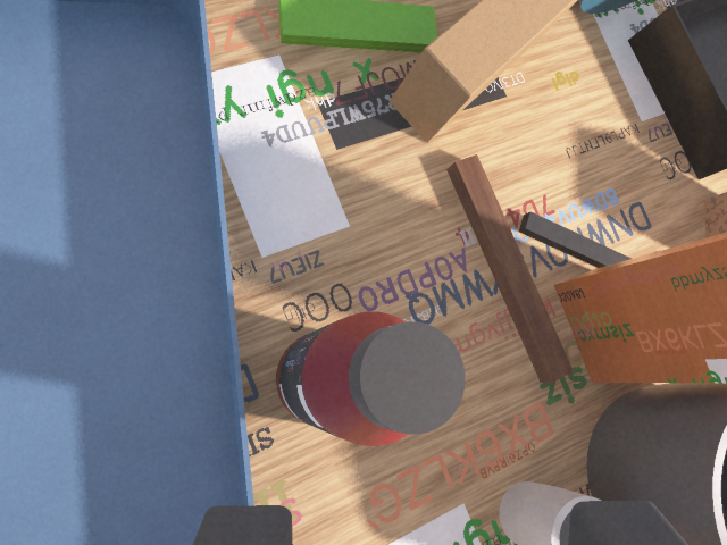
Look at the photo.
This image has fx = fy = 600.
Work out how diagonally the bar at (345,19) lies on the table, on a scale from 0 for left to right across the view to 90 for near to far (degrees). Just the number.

5

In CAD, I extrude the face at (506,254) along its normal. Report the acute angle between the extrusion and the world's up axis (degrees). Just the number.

0

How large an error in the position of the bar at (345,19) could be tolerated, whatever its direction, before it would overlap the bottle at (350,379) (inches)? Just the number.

5.9

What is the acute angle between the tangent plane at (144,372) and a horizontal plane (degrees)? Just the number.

0

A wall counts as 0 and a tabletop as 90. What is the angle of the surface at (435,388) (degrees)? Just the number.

90

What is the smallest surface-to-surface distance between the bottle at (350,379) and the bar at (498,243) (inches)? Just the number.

3.3

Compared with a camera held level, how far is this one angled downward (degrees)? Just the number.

72

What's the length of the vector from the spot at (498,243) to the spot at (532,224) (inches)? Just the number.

1.0

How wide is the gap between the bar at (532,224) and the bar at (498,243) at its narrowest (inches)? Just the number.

0.4

